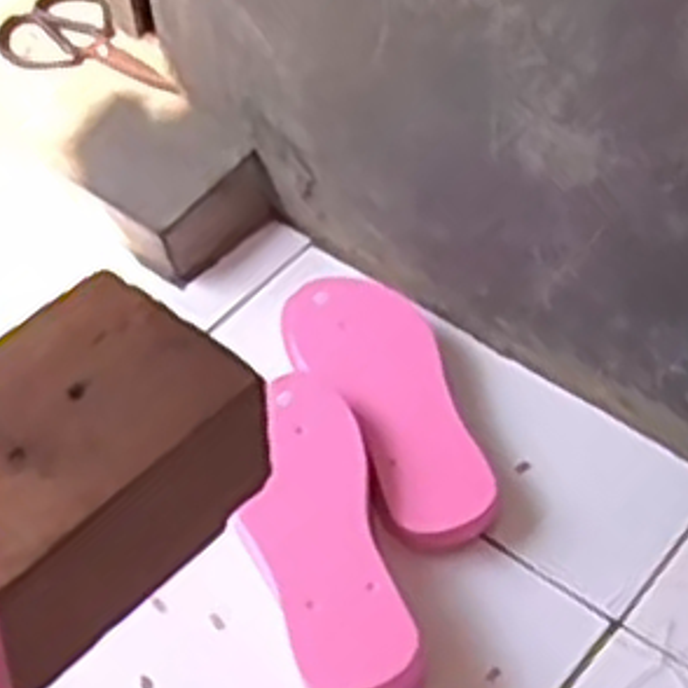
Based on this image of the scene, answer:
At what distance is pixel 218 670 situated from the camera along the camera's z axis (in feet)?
2.909

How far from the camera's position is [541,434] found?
38.45 inches

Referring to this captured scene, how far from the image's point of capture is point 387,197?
1.030 m

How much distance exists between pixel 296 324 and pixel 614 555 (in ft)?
0.945

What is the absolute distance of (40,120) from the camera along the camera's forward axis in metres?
1.207

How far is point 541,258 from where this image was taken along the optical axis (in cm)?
94.2

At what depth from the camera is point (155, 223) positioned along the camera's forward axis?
1.091m

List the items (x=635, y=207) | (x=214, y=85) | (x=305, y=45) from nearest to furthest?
(x=635, y=207) < (x=305, y=45) < (x=214, y=85)

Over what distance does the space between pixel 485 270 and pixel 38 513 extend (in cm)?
73.3

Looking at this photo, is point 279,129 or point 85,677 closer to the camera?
point 85,677

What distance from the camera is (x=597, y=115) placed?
0.816 meters

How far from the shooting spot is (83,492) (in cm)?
29.1

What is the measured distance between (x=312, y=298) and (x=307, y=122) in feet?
0.434

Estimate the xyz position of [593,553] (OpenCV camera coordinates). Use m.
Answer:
(0.167, 0.141, 0.910)

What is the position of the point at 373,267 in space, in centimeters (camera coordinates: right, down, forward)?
(2.4, -6.0, 109.2)

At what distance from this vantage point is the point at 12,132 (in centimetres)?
122.3

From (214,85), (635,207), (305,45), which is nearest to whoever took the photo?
(635,207)

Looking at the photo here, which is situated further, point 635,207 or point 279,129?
point 279,129

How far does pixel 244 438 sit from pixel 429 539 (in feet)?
2.029

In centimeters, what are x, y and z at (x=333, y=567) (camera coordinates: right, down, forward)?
(-0.6, 13.9, 85.6)

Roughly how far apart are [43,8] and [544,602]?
27.39 inches

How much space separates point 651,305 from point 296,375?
258mm

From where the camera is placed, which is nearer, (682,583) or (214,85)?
(682,583)
